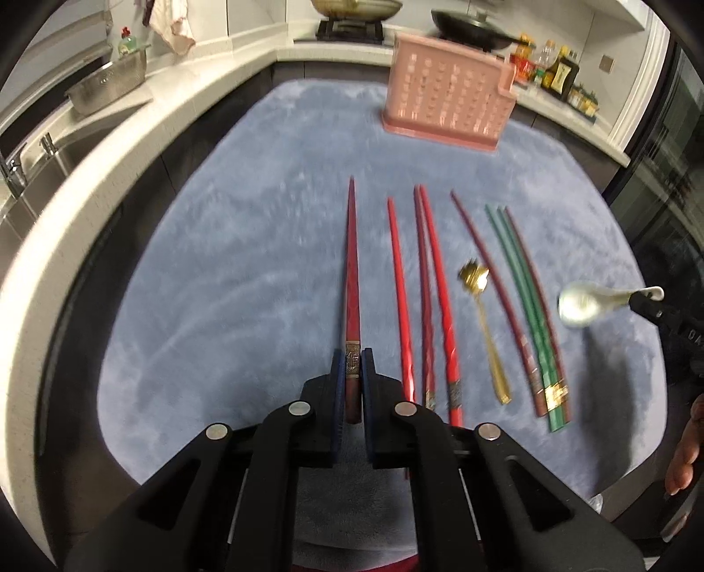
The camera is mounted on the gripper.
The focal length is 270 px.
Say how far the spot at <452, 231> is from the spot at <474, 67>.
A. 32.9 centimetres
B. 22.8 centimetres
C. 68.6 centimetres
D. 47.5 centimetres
B
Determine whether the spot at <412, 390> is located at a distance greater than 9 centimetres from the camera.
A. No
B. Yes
B
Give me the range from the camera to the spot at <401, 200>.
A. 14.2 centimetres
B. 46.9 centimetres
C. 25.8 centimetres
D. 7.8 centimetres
C
